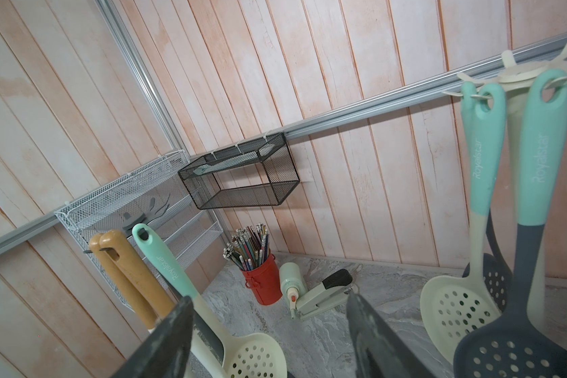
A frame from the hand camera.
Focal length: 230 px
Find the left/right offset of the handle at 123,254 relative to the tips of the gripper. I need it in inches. 6 inches to the left
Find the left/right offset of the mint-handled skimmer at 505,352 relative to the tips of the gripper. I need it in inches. 9 inches to the right
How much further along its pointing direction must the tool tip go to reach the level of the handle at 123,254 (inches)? 5 inches
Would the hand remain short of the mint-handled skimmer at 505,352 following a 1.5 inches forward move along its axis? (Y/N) Y
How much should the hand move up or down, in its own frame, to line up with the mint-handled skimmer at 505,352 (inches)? 7 inches down
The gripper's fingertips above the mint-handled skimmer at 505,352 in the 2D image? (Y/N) Y
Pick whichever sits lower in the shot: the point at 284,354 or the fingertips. the point at 284,354
